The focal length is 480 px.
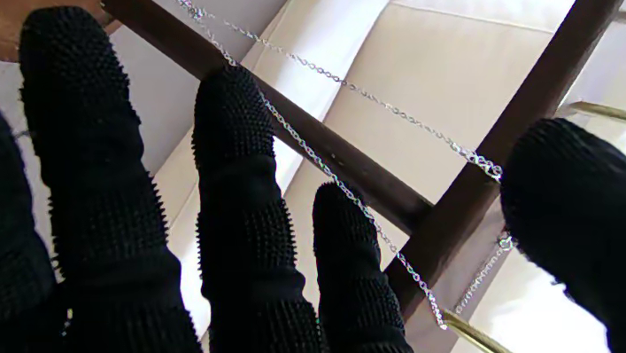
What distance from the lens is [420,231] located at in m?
0.173

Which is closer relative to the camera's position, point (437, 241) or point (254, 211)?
point (254, 211)

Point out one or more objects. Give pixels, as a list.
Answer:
- necklace [329,76]

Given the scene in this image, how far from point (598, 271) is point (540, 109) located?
0.125m

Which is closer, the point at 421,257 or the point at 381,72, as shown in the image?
the point at 421,257

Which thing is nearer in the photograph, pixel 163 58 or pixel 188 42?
pixel 188 42

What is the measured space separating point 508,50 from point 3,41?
0.378m

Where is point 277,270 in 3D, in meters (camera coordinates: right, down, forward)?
(-0.007, 0.017, 0.090)

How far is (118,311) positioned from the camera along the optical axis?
2.70 inches

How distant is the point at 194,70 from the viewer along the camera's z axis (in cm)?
17.7

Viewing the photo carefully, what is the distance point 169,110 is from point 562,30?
26.2 cm

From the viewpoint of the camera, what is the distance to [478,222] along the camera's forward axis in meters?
0.172

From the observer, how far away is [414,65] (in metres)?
0.414

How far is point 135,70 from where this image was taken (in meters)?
0.264

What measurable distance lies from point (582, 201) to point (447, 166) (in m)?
0.351

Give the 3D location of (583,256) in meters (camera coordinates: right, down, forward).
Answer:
(0.036, 0.010, 0.073)

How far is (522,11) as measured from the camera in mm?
416

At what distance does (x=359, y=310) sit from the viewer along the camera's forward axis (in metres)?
0.103
